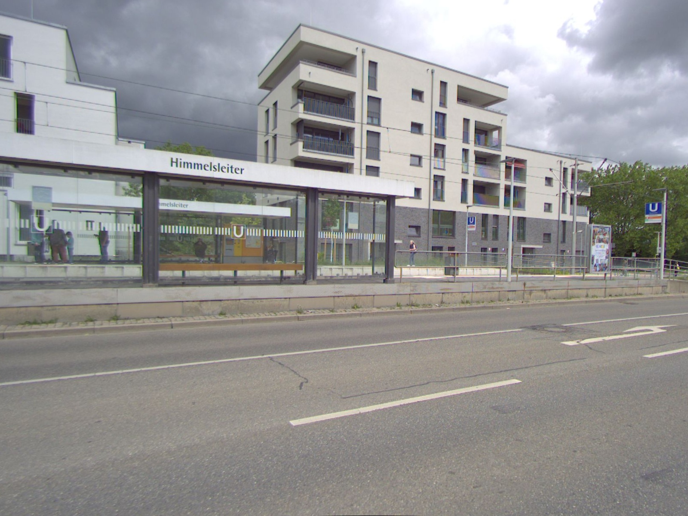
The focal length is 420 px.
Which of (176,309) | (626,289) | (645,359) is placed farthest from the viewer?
(626,289)

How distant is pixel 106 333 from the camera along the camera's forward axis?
823 centimetres

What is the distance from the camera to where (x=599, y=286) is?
1631 cm

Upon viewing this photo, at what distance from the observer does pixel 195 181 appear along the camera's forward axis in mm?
9483

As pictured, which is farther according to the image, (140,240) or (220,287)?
(220,287)

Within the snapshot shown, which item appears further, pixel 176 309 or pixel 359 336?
pixel 176 309

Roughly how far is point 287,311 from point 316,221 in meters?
2.27

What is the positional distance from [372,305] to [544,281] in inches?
283

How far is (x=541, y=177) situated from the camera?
153ft

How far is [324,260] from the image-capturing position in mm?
25122

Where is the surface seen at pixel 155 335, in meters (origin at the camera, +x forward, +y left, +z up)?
(8.21, 3.52, -1.40)

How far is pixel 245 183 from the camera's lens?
33.5 feet

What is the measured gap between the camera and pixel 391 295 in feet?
38.5

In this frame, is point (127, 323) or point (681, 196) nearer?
point (127, 323)

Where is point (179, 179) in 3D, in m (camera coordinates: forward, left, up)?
(9.35, 3.51, 1.60)

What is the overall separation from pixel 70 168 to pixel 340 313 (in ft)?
20.5

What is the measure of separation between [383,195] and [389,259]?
1.71 meters

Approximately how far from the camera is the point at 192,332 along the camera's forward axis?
846cm

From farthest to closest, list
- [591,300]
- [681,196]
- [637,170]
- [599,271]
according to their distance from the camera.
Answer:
[637,170] → [681,196] → [599,271] → [591,300]

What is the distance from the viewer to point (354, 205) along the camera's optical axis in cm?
3606

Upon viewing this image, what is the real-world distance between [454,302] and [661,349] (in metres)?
5.91

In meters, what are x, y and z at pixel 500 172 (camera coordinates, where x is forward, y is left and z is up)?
(43.77, -16.57, 8.67)

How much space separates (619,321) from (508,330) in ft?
11.7
